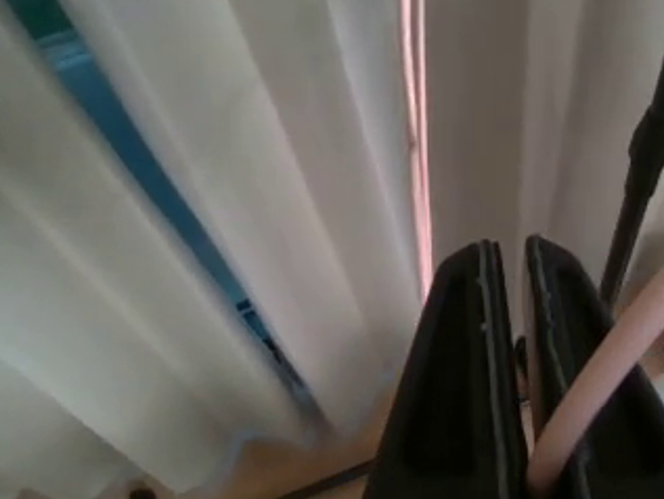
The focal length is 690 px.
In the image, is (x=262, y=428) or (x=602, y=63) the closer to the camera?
(x=602, y=63)

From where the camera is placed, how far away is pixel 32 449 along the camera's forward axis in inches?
43.16

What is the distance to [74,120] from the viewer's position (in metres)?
0.606

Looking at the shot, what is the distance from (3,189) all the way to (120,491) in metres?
0.790

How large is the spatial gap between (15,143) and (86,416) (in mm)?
449

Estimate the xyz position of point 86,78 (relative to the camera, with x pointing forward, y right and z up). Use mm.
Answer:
(600, -191, 135)

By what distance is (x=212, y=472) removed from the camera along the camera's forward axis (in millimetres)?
1290

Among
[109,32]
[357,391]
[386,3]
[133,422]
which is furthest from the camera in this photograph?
[357,391]

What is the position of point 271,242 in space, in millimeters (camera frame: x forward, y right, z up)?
(825, -67, 8)

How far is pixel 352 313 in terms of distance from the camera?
3.557 feet

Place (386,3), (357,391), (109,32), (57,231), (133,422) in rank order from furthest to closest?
(357,391) > (133,422) > (57,231) > (386,3) > (109,32)

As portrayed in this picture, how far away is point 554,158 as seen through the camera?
0.978m

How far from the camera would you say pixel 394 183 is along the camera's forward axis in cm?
79.2

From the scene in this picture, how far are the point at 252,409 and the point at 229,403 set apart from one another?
4.0cm

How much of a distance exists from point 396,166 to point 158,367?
19.37 inches

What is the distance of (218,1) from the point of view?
24.50 inches

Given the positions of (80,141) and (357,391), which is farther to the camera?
(357,391)

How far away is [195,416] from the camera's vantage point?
117.3cm

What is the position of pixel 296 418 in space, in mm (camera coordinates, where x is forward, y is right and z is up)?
(1192, -58, -291)

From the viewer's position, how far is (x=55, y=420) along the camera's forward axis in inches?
41.84

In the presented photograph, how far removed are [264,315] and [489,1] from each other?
1.527 ft

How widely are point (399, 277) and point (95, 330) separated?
38.8 cm
